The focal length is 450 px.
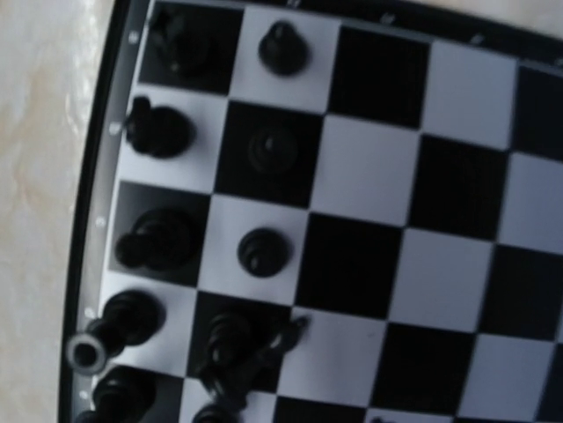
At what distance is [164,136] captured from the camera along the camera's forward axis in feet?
0.417

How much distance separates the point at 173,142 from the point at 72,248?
0.172ft

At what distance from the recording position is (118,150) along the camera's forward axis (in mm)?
143

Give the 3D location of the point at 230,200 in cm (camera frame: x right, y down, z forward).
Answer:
(-1.5, -0.4, 14.3)

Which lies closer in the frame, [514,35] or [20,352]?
[514,35]

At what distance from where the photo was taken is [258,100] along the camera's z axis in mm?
142

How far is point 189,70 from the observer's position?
0.456ft

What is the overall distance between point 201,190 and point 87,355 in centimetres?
6.1

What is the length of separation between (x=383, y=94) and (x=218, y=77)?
54 mm

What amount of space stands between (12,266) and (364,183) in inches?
5.44

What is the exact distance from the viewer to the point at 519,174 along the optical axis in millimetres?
141

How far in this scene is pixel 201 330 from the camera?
0.145 m

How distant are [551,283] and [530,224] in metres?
0.023

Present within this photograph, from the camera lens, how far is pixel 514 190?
0.141m

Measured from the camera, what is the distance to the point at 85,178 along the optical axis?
144 mm

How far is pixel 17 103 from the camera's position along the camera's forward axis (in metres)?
0.160

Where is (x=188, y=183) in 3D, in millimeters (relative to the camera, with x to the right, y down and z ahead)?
(-29, -9, 143)

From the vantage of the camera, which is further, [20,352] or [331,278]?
[20,352]

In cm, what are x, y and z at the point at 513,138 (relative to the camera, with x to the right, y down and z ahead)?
(8.0, -2.5, 14.1)

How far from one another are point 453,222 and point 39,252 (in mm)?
152
